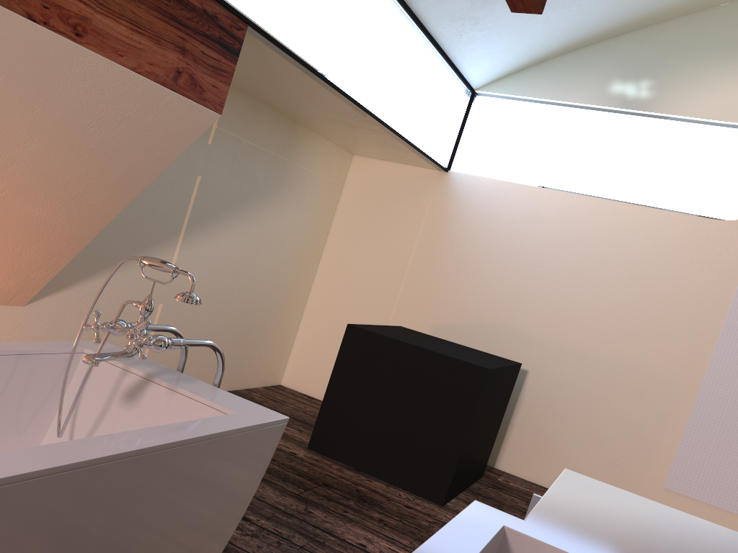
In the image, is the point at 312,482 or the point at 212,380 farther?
the point at 212,380

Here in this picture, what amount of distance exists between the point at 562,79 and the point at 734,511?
2.96 m

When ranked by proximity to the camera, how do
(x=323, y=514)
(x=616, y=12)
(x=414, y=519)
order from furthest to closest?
(x=616, y=12)
(x=414, y=519)
(x=323, y=514)

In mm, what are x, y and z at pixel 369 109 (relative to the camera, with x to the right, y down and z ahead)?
(2, -1052, 3477)

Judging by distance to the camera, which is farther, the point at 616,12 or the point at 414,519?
the point at 616,12

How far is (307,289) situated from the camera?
5.03 meters

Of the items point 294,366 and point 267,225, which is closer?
point 267,225

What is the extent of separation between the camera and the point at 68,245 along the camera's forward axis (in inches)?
106

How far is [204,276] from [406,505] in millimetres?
1814

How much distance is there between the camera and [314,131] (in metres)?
4.45

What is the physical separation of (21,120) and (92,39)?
35cm

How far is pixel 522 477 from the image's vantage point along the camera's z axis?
4.32 meters

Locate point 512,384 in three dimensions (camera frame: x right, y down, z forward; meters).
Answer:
(0.89, 0.51, 3.96)

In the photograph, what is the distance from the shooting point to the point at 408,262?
15.5ft

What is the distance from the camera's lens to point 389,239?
15.8ft

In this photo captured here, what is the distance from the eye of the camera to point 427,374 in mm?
3448

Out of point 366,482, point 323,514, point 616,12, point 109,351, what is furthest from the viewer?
point 616,12

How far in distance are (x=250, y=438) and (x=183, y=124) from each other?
132 cm

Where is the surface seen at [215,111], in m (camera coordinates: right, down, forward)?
(-0.60, -0.74, 2.48)

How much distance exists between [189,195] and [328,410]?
1454 millimetres

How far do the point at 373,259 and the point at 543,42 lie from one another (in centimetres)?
189

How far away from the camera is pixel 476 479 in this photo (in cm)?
395

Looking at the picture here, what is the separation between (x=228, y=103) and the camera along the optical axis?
3659mm
